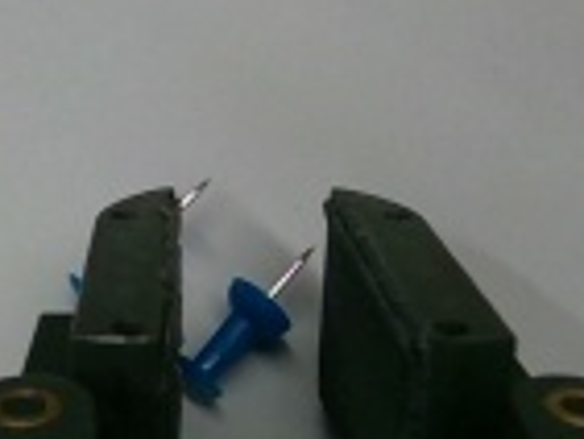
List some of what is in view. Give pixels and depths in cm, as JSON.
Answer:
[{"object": "blue push pin", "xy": [238, 329], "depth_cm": 11.0}]

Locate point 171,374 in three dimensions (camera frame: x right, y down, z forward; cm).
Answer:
(-1.1, 1.3, 7.7)

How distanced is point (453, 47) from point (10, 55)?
0.066 m

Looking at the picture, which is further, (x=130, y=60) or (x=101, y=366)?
(x=130, y=60)

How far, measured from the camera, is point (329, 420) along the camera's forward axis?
4.19 inches

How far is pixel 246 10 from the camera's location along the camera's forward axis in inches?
5.43

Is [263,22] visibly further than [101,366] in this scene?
Yes

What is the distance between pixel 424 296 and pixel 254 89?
0.202 ft

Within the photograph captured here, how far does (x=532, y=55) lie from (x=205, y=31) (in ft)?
0.158

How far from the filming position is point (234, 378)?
109 mm

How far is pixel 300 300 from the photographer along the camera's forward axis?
4.52 inches

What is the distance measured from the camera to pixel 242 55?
0.133 meters

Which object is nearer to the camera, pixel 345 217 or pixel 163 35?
pixel 345 217

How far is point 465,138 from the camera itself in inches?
5.05

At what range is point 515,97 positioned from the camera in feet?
0.434

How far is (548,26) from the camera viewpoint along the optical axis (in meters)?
0.139

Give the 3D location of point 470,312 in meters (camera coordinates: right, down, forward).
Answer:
(0.014, 0.007, 0.075)

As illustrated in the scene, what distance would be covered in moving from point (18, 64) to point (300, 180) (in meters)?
0.046
